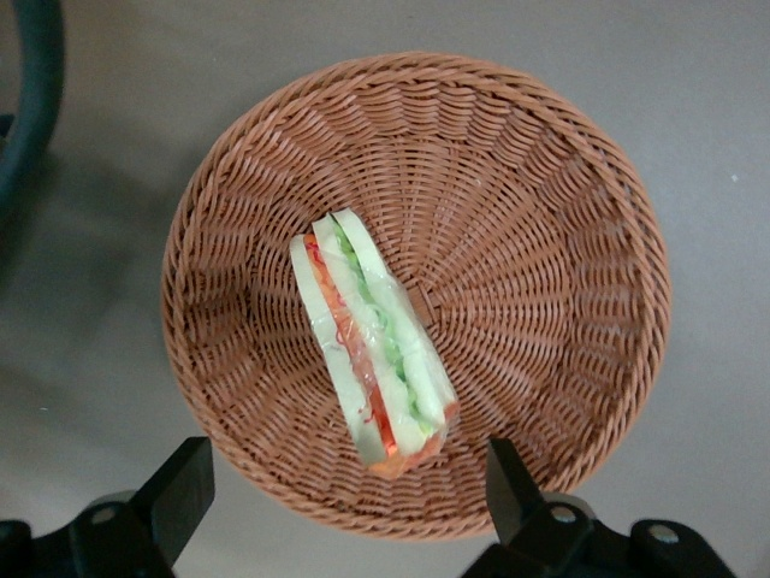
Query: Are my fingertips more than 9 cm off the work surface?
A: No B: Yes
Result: B
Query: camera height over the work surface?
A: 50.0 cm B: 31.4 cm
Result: B
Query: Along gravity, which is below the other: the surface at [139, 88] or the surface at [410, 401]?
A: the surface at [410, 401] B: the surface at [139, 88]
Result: B
